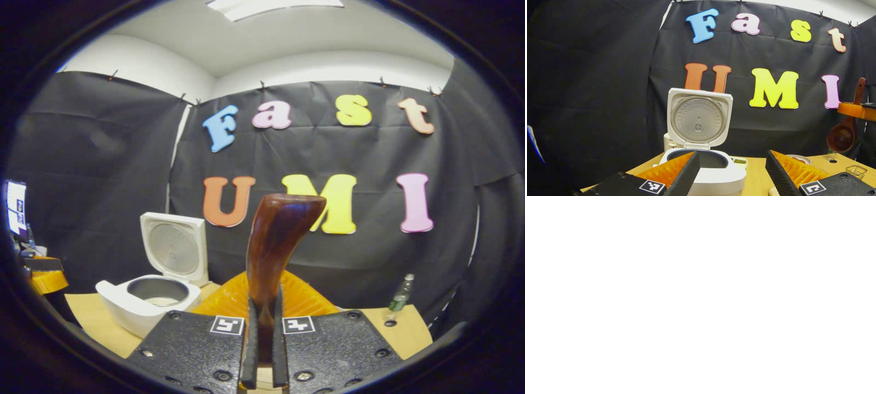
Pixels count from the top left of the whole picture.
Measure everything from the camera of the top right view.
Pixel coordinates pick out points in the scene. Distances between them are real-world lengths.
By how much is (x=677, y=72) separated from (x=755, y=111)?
60.8cm

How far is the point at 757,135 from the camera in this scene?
854 millimetres

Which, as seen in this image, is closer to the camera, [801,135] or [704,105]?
[704,105]

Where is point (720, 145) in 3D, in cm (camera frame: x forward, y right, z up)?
(89.6, 11.0, -36.0)

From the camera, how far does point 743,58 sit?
92.4cm

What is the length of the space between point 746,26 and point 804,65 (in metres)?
0.563

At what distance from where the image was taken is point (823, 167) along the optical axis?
0.458 m

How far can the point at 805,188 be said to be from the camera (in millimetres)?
53

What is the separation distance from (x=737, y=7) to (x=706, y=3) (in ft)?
0.923

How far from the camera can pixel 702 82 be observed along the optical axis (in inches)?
37.91

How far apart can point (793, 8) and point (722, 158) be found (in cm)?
140.9

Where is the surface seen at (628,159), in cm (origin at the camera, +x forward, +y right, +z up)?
(81.6, -54.3, -47.4)

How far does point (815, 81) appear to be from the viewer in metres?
0.776

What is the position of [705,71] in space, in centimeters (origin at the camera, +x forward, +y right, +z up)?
(96.6, 2.7, 20.2)

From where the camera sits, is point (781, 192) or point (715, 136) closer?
point (781, 192)

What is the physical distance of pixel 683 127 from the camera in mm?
514

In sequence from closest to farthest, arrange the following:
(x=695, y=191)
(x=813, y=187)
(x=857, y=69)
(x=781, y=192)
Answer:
(x=813, y=187)
(x=781, y=192)
(x=695, y=191)
(x=857, y=69)

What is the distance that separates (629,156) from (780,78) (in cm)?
122.7

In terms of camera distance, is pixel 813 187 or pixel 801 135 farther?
pixel 801 135

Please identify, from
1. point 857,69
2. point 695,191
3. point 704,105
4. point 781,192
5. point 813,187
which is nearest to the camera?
point 813,187

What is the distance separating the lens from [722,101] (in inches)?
19.77

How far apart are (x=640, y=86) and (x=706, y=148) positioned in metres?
0.672

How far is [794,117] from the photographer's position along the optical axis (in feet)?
2.624
